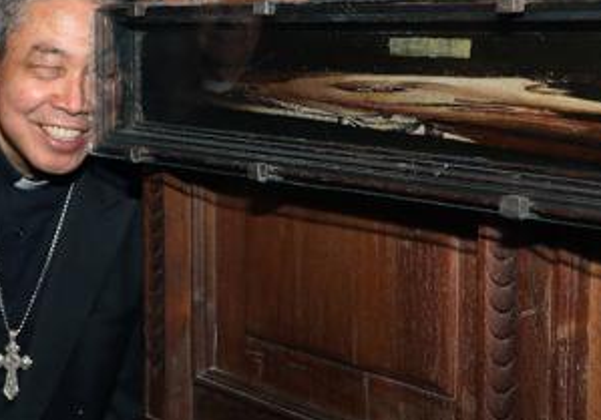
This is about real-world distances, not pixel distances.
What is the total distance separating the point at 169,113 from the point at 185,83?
0.18ft

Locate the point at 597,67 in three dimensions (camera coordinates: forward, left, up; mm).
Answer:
(1429, -278, 133)

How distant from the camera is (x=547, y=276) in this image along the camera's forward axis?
1.64 m

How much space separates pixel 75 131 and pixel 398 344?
2.13 feet

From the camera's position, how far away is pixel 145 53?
6.94 feet

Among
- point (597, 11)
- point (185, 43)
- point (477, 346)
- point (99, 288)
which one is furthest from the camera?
point (99, 288)

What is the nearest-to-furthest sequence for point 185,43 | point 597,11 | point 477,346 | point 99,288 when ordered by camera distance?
point 597,11 < point 477,346 < point 185,43 < point 99,288

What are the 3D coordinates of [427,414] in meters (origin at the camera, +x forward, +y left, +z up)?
(1.85, -0.15, -0.25)

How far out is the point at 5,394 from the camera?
101 inches

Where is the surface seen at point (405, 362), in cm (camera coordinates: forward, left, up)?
(188, -13, -19)

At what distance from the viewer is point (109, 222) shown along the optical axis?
253 centimetres

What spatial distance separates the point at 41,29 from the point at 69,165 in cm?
21

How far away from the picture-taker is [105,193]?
2510 millimetres

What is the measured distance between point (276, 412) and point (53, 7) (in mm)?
667

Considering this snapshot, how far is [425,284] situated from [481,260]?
0.17 meters

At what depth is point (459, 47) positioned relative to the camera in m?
1.58

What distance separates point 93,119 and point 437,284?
0.61 meters

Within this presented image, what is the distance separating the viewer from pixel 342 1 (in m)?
1.73

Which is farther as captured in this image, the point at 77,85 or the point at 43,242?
the point at 43,242

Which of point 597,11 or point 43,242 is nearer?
point 597,11

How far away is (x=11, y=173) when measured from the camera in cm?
257

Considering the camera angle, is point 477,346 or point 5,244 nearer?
point 477,346

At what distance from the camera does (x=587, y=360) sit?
1646 millimetres
